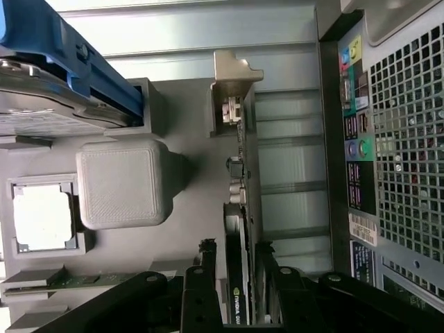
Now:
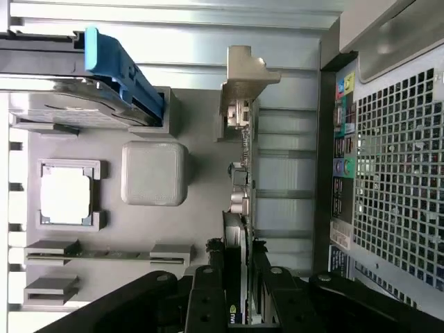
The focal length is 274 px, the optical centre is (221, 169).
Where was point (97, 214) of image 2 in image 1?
[82, 234]
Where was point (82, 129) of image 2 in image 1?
[55, 139]
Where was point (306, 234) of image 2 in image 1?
[321, 231]
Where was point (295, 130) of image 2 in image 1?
[298, 114]
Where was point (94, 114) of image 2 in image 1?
[52, 116]
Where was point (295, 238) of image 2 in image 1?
[310, 237]
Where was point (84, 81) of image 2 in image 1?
[6, 65]
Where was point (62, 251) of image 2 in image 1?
[44, 282]
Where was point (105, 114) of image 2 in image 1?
[66, 115]
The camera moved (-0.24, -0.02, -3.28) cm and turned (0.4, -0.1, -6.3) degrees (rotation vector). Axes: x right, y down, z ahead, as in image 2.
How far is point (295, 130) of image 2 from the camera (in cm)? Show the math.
In image 1: (298, 114)
Lens distortion: small
With the camera's turn undone = (298, 114) rotated by (-0.4, 0.1, 6.3) degrees = (304, 125)
Parallax in x = 304 - 295 = 9 px, too small to triangulate
Depth by eye ≈ 26.5 cm
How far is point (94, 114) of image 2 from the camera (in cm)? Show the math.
In image 1: (52, 116)
Lens distortion: small
With the camera's turn undone = (52, 116) rotated by (-0.4, 0.1, 6.3) degrees = (60, 100)
Parallax in x = 60 - 94 = -34 px
Pixels from centre = 60 - 221 = -161 px
Depth = (focal length · move right - pixels from centre · move ahead) / parallax = (274 · (-0.24) - (-161) · (-3.28)) / (-34) = (-65.76 - 528.08) / (-34) = -593.84 / (-34) = 17.5 cm
